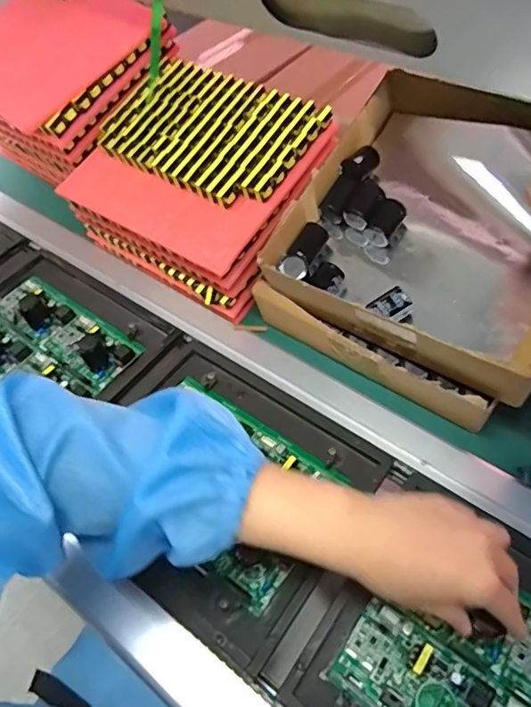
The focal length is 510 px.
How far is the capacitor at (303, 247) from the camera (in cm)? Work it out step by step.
Opposite edges: (322, 225), (289, 277)
Physical size: about 6.3 cm
Size in the image = sqrt((322 - 289)^2 + (277 - 225)^2) = 62 px
Depth = focal length * physical size / size in the image = 510 * 6.3 / 62 = 51.8 cm
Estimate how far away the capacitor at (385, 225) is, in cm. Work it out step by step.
Opposite edges: (398, 200), (371, 244)
Physical size: about 5.4 cm
Size in the image = sqrt((398 - 371)^2 + (244 - 200)^2) = 52 px
Depth = focal length * physical size / size in the image = 510 * 5.4 / 52 = 53.0 cm
